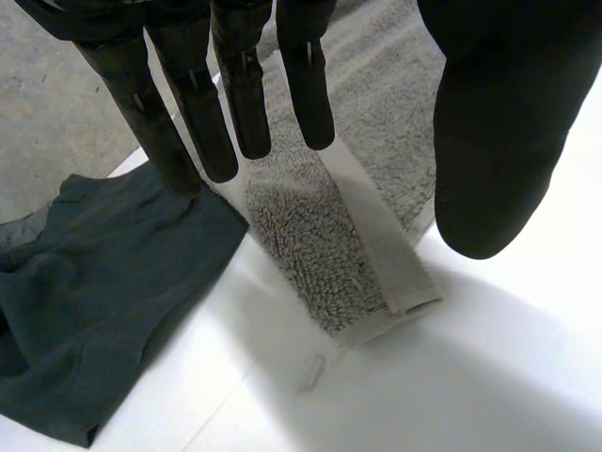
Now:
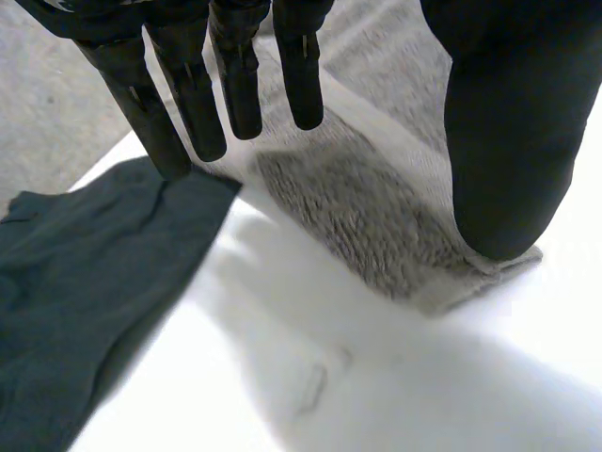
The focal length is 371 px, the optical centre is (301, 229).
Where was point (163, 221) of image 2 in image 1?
[198, 217]
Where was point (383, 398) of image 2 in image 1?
[366, 384]
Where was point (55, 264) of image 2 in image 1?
[106, 249]
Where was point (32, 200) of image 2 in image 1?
[80, 182]
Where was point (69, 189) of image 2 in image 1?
[111, 174]
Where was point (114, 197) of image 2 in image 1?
[155, 191]
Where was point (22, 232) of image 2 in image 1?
[72, 212]
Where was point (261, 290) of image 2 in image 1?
[279, 288]
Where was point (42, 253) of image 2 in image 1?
[95, 239]
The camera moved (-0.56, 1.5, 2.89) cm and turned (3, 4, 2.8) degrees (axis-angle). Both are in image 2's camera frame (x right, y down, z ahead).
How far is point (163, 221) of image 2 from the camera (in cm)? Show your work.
Match in image 1: (198, 217)
Lens distortion: small
Corrected for the turn = (198, 217) rotated by (-3, -4, -2.8) degrees = (170, 242)
Shift in y = 242 - 221 = 21 px
Pixels from centre = 242 - 229 = 13 px
Depth = (focal length * move down - pixels from centre * move ahead) / shift = (371 * 1.5 - 13 * 2.89) / 21 = (556.5 - 37.57) / 21 = 518.93 / 21 = 24.7 cm
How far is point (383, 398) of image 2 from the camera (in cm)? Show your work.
Match in image 1: (366, 384)
Lens distortion: small
Corrected for the turn = (366, 384) rotated by (-3, -4, -2.8) degrees = (349, 403)
Shift in x = 349 - 383 = -34 px
Pixels from centre = 349 - 301 = 48 px
Depth = (focal length * move right - pixels from centre * move ahead) / shift = (371 * (-0.56) - 48 * 2.89) / (-34) = (-207.76 - 138.72) / (-34) = -346.48 / (-34) = 10.2 cm
